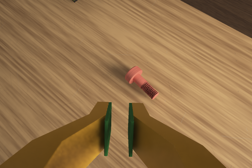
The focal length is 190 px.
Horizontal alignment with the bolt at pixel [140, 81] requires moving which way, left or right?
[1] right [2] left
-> 1
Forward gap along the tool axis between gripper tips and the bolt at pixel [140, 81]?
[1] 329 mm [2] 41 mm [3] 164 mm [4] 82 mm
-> 3
